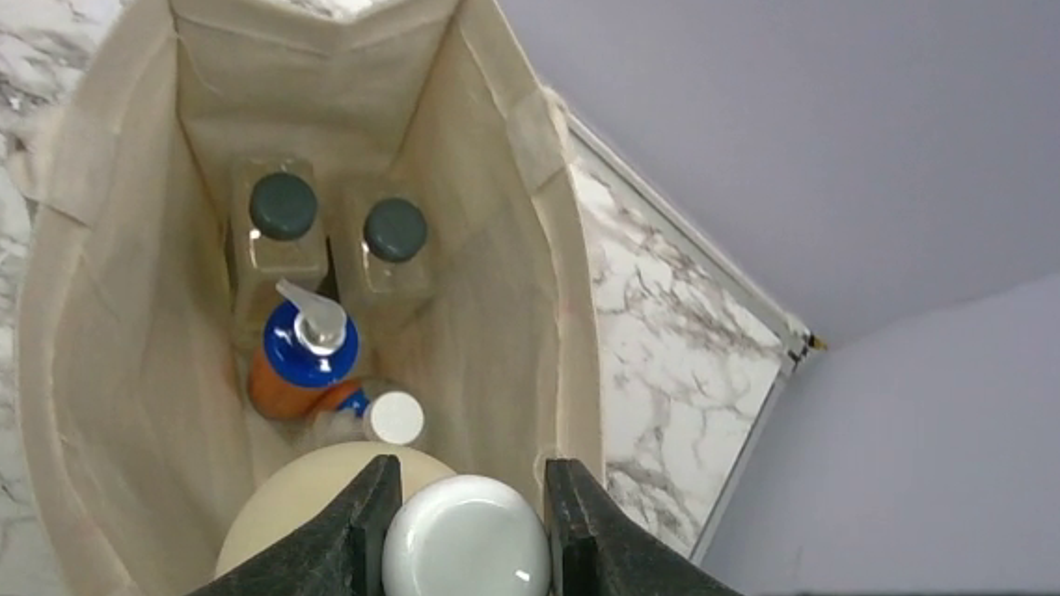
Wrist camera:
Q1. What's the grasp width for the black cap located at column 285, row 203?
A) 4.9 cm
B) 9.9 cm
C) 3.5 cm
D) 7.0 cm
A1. C)

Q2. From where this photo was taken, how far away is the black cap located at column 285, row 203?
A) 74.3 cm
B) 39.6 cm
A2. B)

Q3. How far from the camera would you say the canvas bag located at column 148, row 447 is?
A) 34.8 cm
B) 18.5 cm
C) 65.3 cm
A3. A)

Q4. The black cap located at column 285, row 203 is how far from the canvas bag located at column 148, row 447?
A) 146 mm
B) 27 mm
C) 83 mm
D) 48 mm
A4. A)

